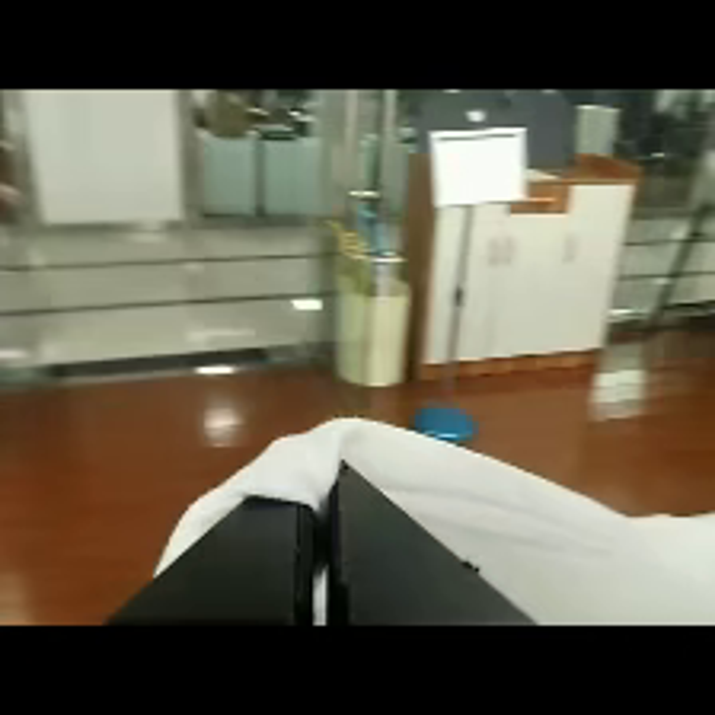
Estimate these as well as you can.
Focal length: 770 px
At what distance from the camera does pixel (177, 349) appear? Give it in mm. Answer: That's 1955 mm.
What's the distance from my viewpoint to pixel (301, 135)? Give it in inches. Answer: That's 69.4 in.
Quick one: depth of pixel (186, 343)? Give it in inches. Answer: Close to 77.0 in.
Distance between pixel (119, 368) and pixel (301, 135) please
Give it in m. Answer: 0.730 m
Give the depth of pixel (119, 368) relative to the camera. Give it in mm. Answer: That's 1934 mm.
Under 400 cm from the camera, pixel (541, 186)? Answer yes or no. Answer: yes
